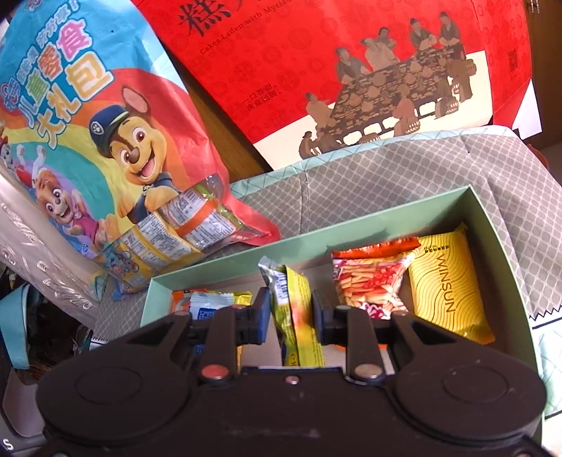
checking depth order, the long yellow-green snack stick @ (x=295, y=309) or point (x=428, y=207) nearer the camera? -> long yellow-green snack stick @ (x=295, y=309)
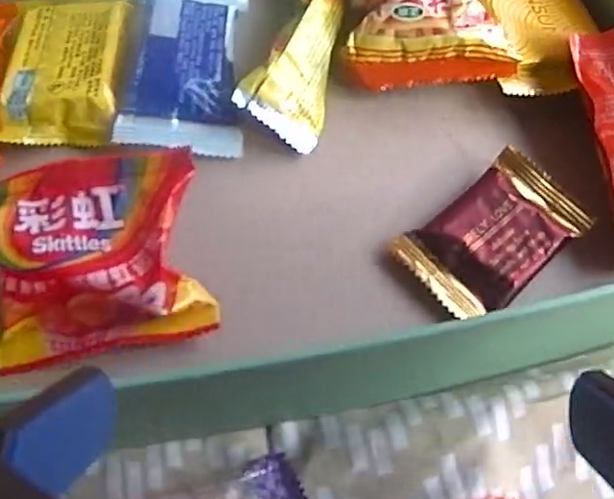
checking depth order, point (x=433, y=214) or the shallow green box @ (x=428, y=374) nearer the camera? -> shallow green box @ (x=428, y=374)
